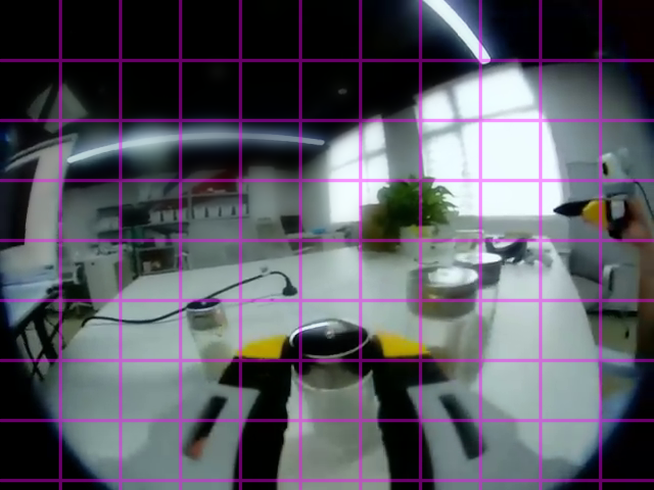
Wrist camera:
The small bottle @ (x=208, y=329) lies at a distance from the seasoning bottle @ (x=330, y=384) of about 14.9 cm.
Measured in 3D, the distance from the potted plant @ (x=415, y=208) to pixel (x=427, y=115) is 228.9 cm.
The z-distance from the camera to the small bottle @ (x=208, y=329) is 17.7 cm.
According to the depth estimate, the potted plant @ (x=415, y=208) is 87.2 cm from the camera.
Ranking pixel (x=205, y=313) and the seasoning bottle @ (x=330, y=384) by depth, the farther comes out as pixel (x=205, y=313).
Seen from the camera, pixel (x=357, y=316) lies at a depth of 35.4 cm.
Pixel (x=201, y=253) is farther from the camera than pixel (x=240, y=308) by 78.4 cm.
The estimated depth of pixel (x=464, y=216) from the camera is 210.7 cm.
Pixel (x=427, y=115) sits 227.6 cm from the camera.
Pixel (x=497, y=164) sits 166.0 cm from the camera.
